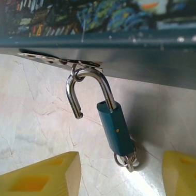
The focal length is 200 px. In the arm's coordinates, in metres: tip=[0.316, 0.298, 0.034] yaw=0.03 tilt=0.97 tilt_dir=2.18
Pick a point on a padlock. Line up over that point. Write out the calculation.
Padlock: at (115, 128)
Spot straight below the gripper: (148, 159)
Gap right in the picture: about -0.002 m
Gap up in the picture: about 0.015 m
Picture right, in the arm's axes = (cos(yaw), sin(yaw)) = (cos(0.03), sin(0.03)) = (1.000, 0.030)
Picture up, in the arm's axes = (-sin(yaw), cos(yaw)) = (-0.030, 1.000)
Move = gap right * picture right + gap up * picture up = -0.002 * (1.000, 0.030) + 0.015 * (-0.030, 1.000) = (-0.002, 0.015) m
Target = tip + move = (0.316, 0.298) + (-0.002, 0.015) = (0.314, 0.313) m
Distance to move = sqrt((-0.002)^2 + 0.015^2) = 0.015 m
Lined up already (within 0.02 m)? 0.015 < 0.02, so yes
